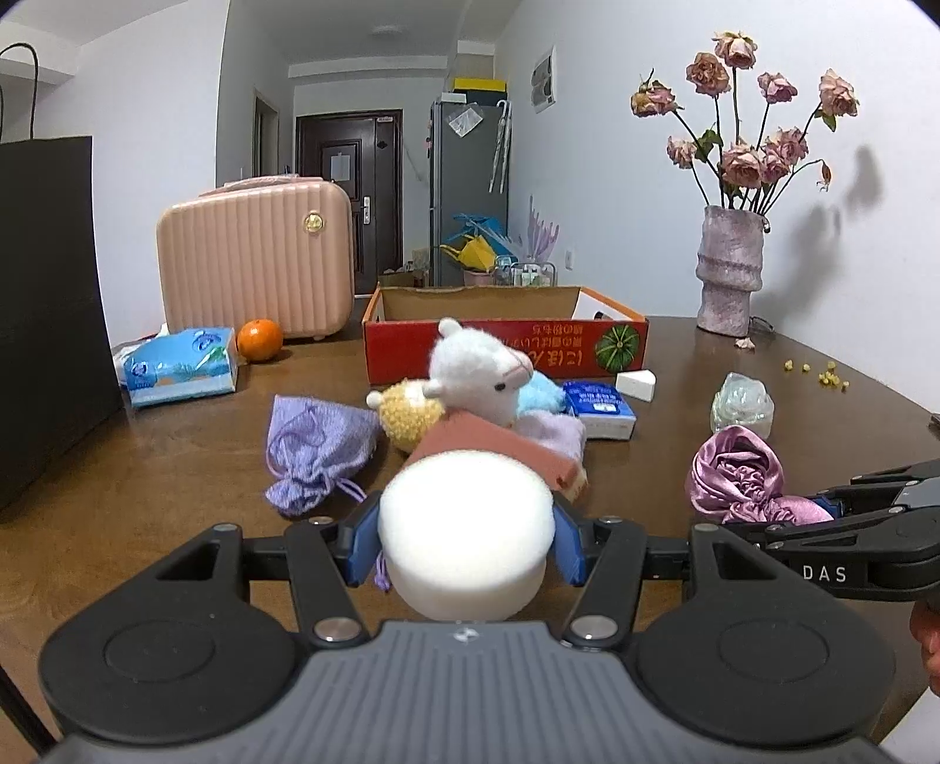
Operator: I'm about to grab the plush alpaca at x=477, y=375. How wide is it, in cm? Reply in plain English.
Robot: The true width of the plush alpaca at x=477, y=375 is 5.7 cm.
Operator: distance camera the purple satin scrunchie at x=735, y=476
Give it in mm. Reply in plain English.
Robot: The estimated depth of the purple satin scrunchie at x=735, y=476 from the camera is 203 mm.
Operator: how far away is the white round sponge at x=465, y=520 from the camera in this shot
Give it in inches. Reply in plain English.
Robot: The camera sees the white round sponge at x=465, y=520 at a depth of 4.8 in.
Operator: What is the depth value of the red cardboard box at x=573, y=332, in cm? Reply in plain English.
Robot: In this image, the depth of the red cardboard box at x=573, y=332 is roughly 47.1 cm.
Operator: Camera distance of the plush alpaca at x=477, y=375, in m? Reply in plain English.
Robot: Seen from the camera, the plush alpaca at x=477, y=375 lies at a depth of 0.253 m.
